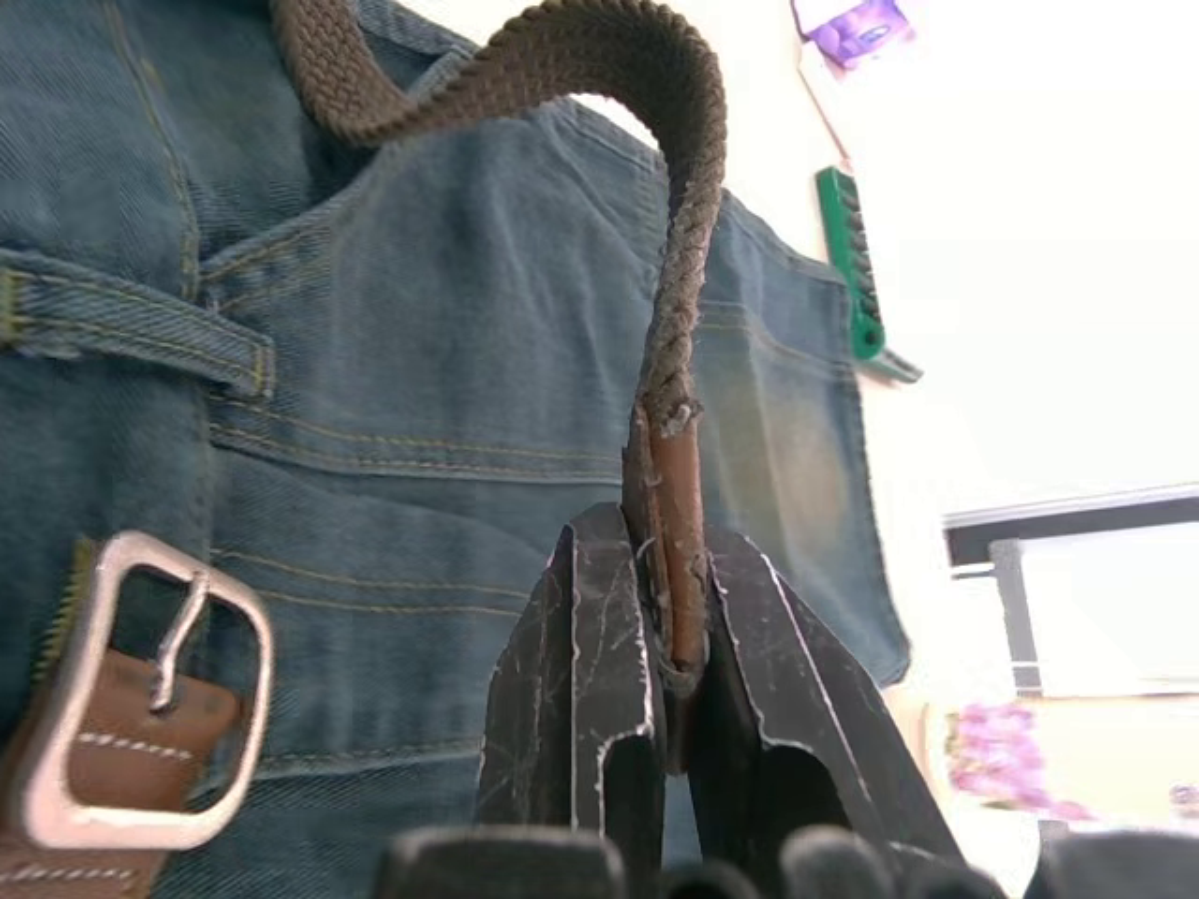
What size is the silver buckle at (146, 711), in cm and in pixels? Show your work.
Actual size ≈ 3.6 cm
Opposite edges: (56, 676), (257, 754)
Apparent size = sqrt((257 - 56)^2 + (754 - 676)^2) = 216 px
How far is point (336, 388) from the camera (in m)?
0.164
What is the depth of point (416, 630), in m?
0.171
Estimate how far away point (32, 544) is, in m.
0.113
